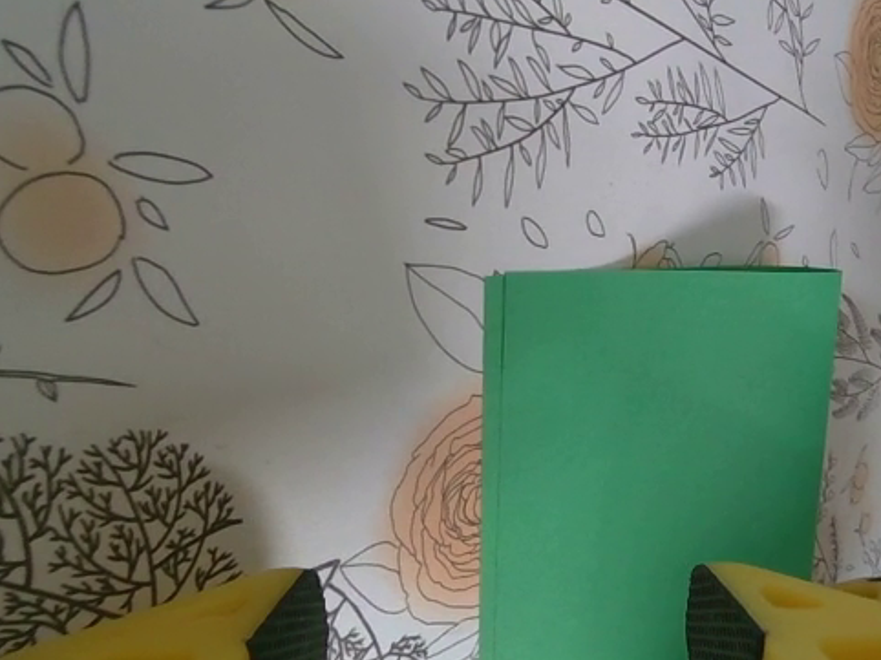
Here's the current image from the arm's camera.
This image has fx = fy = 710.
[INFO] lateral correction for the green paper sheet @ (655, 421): right
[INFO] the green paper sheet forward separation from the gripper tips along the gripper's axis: 54 mm
